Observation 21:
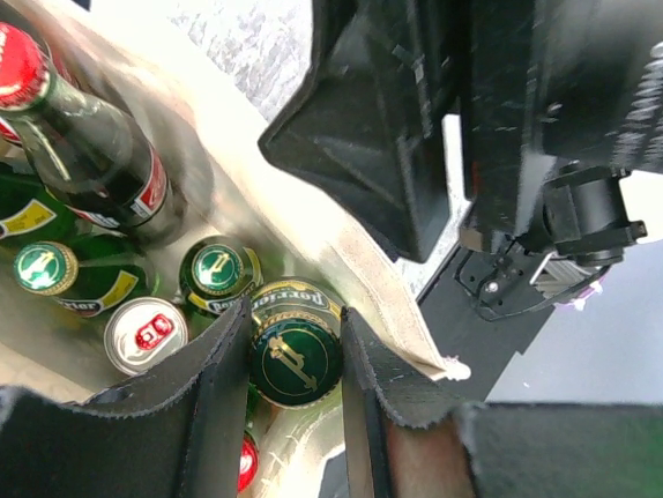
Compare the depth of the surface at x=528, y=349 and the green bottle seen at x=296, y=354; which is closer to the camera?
green bottle seen at x=296, y=354
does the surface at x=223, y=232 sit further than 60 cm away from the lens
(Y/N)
N
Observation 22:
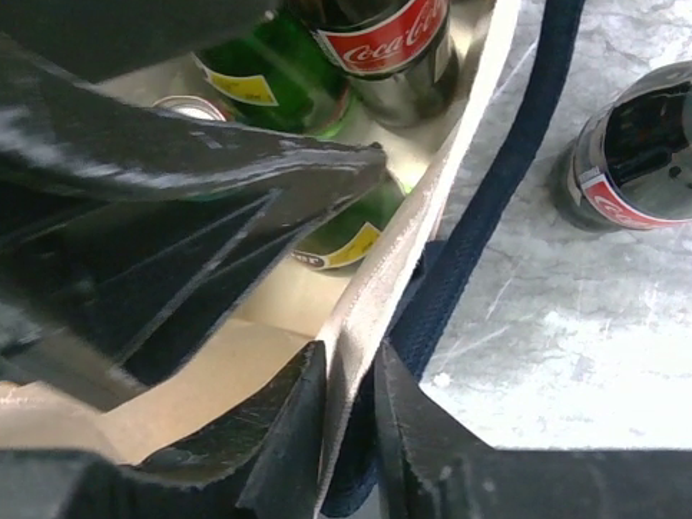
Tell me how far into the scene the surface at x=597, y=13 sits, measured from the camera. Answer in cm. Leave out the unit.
33.7
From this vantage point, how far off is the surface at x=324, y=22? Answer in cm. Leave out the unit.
19.7
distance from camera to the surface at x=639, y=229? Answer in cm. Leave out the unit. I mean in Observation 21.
34.3
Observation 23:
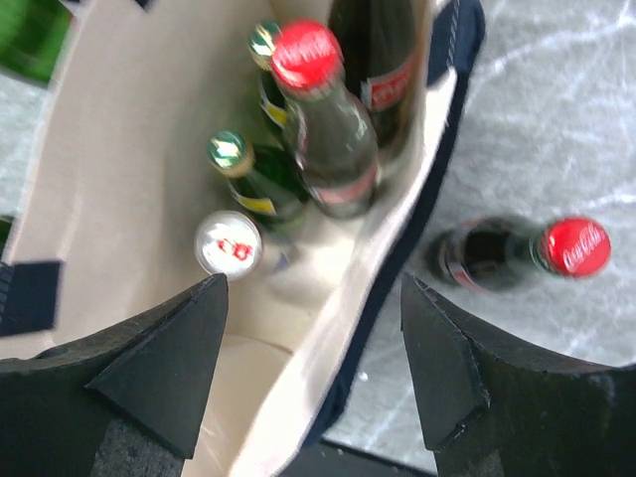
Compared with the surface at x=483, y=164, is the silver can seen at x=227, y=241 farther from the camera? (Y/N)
N
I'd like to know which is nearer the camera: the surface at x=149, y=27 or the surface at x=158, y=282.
surface at x=149, y=27
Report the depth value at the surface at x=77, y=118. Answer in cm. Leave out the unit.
20.8
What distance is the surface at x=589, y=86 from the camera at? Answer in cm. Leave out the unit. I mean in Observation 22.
33.9
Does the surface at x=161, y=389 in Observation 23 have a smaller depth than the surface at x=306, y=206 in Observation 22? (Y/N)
Y
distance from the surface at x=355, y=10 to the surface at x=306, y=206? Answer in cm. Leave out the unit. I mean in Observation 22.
9.0
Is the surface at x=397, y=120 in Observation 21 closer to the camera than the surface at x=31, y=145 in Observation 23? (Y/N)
Y
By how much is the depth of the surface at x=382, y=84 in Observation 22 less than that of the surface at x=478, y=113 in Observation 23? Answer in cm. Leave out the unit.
15.6
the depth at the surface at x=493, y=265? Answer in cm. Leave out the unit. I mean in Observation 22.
35.6
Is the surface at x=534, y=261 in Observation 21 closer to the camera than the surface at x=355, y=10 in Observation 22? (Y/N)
N
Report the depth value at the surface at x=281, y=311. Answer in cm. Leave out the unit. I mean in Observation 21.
13.4
